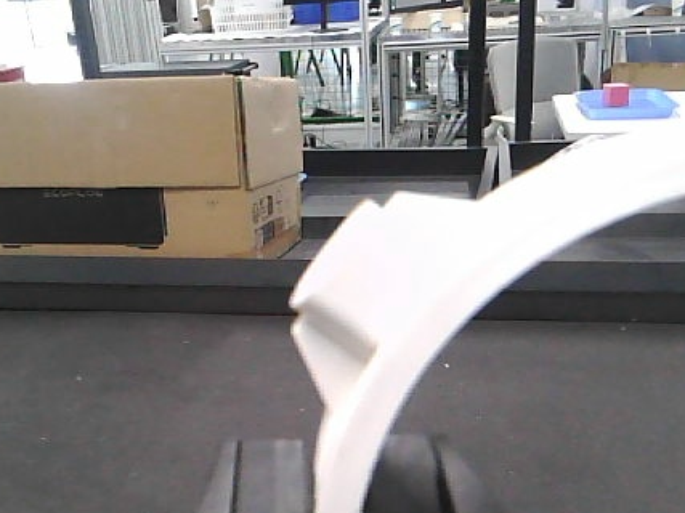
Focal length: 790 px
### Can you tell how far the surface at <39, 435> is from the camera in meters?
roughly 0.747 m

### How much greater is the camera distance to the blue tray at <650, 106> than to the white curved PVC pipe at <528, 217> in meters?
roughly 1.859 m

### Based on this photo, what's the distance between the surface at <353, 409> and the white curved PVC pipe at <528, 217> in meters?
roughly 0.028 m

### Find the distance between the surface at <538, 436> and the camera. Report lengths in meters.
roughly 0.692 m

